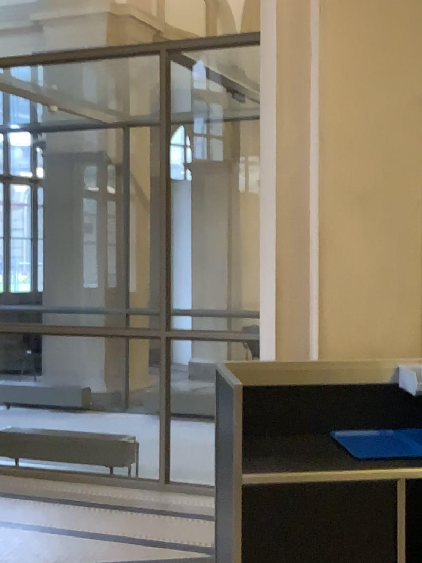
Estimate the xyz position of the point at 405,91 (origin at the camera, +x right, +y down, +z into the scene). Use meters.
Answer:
(0.95, -0.93, 4.10)

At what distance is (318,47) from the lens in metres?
4.08

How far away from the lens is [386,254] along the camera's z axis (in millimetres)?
4112

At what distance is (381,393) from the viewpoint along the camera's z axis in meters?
3.95

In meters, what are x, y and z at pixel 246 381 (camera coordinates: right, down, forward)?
(0.17, 0.46, 3.96)

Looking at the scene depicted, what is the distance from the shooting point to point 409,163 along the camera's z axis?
13.4 feet

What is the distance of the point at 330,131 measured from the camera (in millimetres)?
4067

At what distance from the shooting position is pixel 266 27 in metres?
4.30

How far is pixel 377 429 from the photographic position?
3852 mm

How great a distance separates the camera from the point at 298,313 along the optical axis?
167 inches

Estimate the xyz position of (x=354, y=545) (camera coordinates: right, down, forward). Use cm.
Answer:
(55, 102, 328)

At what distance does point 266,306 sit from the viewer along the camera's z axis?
14.3ft
